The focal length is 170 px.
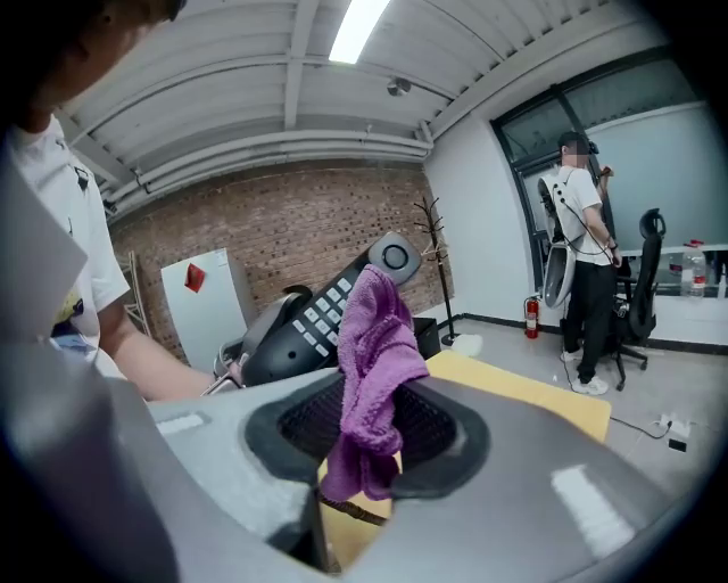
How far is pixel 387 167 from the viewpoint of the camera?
2.081 metres

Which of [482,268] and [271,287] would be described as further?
[482,268]

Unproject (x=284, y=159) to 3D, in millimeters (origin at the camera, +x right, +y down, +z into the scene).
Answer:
(-945, -1453, 1525)

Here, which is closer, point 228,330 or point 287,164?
point 228,330

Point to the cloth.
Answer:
(373, 376)

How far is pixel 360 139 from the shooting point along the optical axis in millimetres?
1564

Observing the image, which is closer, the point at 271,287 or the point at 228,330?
the point at 228,330

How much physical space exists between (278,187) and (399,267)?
2.069 m

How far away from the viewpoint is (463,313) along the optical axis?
2.521 meters

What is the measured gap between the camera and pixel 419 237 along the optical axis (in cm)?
228.6

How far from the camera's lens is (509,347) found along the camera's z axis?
150.5cm

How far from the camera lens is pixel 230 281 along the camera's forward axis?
0.949 metres

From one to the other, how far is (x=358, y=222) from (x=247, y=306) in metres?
1.468

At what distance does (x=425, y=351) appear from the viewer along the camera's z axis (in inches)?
58.77

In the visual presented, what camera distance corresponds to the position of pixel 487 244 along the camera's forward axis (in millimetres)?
1876

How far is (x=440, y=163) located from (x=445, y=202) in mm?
581

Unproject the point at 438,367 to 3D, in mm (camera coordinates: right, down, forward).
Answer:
(266, 298, 599)

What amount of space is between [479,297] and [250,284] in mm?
2850

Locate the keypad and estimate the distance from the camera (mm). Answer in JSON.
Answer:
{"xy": [324, 308], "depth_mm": 130}
